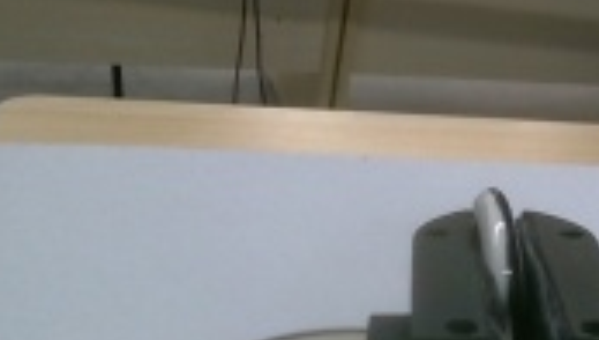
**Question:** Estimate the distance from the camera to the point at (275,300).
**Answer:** 0.30 m

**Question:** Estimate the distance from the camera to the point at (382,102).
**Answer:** 1.61 m

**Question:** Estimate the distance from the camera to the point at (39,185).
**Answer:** 0.35 m

